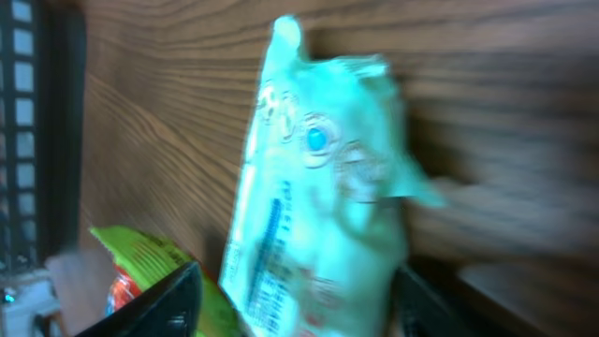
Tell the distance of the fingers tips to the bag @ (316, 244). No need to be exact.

2 cm.

